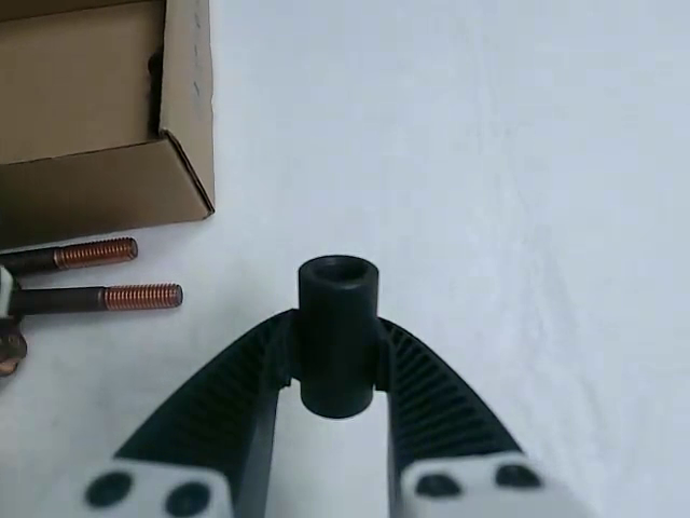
<question>What's the range from the camera to the box near (97, 108) (mm)? Tell me briefly.</question>
<answer>Around 230 mm.</answer>
<question>how long the upright black sleeve near (335, 335) in real life
Answer in mm. Answer in a sentence.</question>
<answer>My estimate is 41 mm.</answer>
<question>Measure the width of the upright black sleeve near (335, 335) from the image. Answer in mm. Tell me briefly.</question>
<answer>22 mm or so.</answer>
